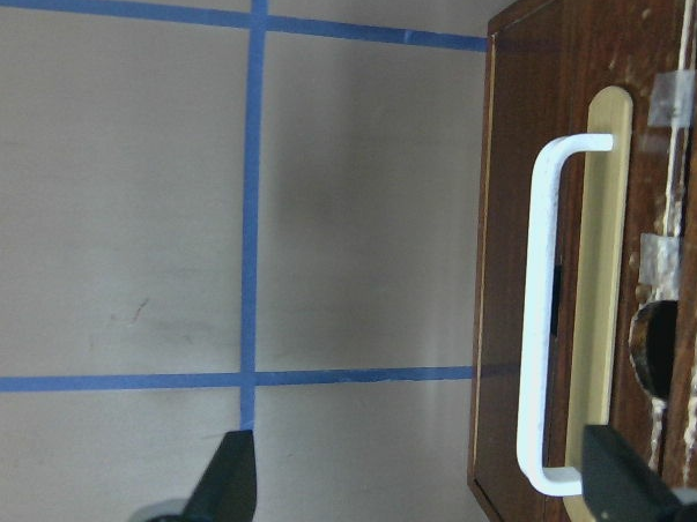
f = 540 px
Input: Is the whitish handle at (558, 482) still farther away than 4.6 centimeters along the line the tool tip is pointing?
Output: Yep.
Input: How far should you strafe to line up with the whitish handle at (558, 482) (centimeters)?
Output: Right: 7.4 centimeters.
